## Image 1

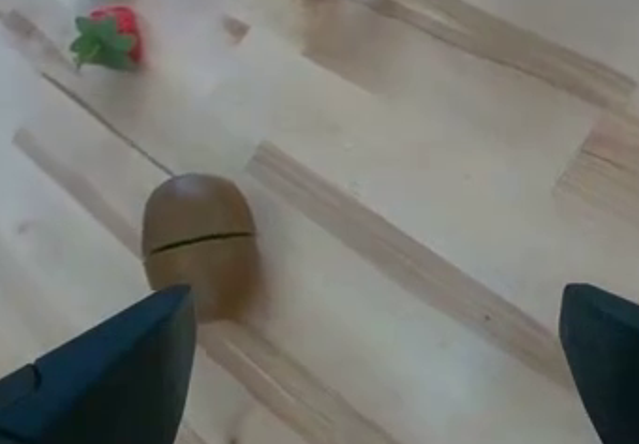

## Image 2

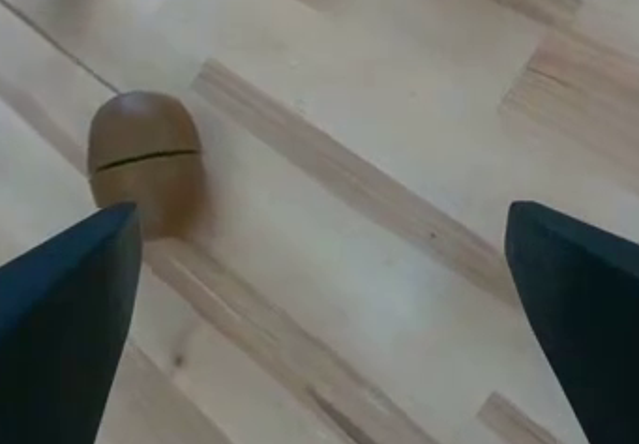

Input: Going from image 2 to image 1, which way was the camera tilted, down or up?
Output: up
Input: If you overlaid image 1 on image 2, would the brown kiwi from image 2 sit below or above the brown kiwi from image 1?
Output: above
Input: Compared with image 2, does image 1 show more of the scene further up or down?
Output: up
